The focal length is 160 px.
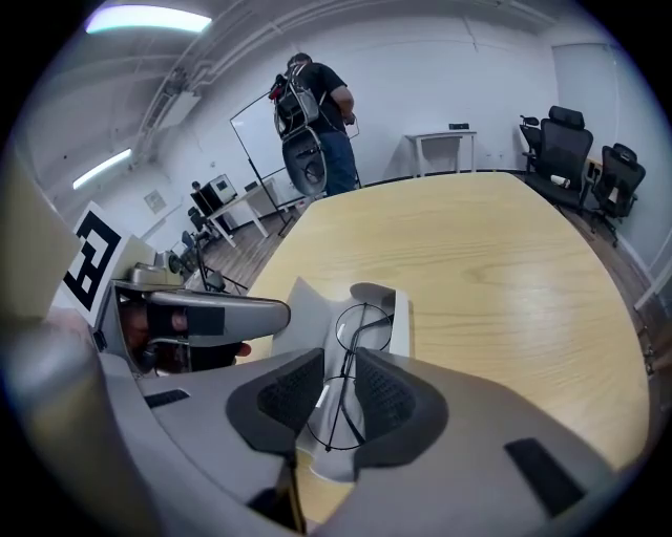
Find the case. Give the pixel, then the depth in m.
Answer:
(406,316), 0.142 m

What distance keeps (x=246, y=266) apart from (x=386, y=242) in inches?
91.64

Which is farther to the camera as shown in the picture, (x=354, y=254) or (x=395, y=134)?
(x=395, y=134)

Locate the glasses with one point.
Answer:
[365,326]

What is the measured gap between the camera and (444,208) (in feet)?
0.836

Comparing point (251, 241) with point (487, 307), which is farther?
point (251, 241)

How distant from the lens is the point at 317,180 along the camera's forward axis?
3.473ft

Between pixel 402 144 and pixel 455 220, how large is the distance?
274.2 cm

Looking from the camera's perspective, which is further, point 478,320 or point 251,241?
point 251,241

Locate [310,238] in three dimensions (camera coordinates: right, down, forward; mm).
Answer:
(-67, -70, 341)

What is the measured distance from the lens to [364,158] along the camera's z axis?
90.73 inches

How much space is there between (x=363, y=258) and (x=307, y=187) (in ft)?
3.508

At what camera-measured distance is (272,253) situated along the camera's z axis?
6.844ft

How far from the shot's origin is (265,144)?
1742 millimetres

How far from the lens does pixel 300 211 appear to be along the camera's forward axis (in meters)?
2.617

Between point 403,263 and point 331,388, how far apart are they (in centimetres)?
16.9

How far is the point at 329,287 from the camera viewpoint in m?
0.221

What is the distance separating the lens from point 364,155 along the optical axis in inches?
89.30

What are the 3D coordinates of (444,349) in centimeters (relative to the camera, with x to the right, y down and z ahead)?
(9.3, 7.1, 11.9)
